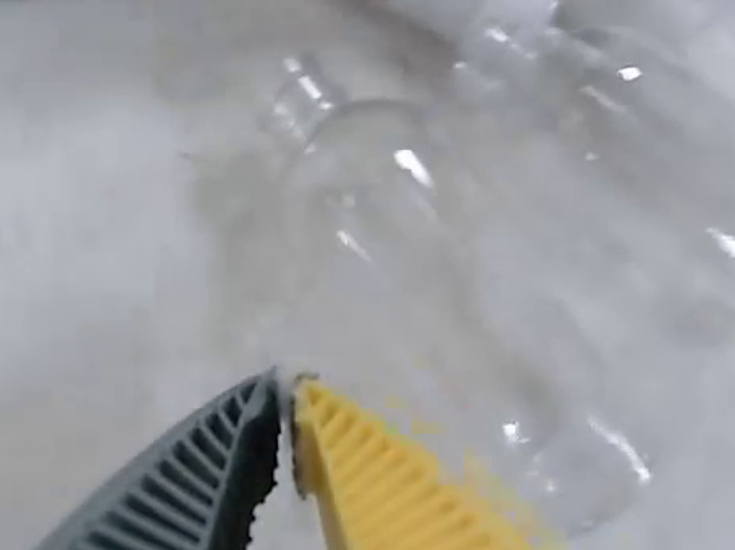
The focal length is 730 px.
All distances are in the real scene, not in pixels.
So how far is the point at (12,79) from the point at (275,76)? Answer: 6.4 centimetres.
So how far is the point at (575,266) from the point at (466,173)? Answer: 3.9 centimetres.
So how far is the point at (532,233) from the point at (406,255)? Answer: 3.6 centimetres.
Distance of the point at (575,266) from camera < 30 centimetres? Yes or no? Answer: Yes.
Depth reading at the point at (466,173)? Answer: 19.6 centimetres.
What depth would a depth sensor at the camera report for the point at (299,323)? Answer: 17.6 centimetres.
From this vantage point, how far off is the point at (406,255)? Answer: 18.6 centimetres.
